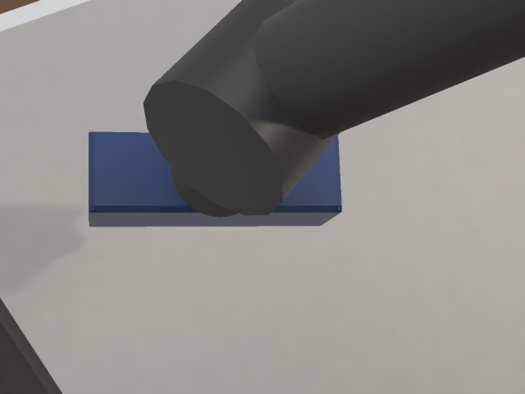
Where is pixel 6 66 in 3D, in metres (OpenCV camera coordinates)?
(-0.157, -0.080, 0.549)

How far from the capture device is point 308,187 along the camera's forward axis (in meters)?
0.465

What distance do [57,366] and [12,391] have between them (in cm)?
51.3

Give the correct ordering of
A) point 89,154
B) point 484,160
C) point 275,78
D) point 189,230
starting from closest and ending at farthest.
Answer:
point 275,78 → point 89,154 → point 189,230 → point 484,160

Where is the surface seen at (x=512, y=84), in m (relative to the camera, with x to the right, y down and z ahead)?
(0.190, -0.085, 0.686)

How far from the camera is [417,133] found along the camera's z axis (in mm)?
688

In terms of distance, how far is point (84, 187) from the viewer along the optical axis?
2.056 ft

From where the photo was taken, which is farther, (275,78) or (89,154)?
(89,154)

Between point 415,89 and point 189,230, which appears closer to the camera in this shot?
point 415,89

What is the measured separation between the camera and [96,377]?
29.88 inches

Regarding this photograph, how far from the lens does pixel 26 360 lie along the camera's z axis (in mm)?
260

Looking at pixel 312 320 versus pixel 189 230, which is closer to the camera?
pixel 189 230

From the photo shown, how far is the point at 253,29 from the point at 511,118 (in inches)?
17.53

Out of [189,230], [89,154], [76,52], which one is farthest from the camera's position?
[189,230]

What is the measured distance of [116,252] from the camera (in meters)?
0.675

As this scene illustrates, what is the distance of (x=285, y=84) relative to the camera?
0.962 ft

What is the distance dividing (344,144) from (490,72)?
0.395 ft

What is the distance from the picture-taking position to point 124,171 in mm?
449

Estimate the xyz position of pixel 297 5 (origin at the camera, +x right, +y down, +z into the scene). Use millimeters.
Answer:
(12, -63, 297)

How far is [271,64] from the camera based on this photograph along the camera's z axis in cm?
29.6

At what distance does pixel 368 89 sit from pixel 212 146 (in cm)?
6.3

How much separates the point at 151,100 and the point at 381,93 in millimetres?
85

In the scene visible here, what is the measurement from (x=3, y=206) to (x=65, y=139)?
67mm
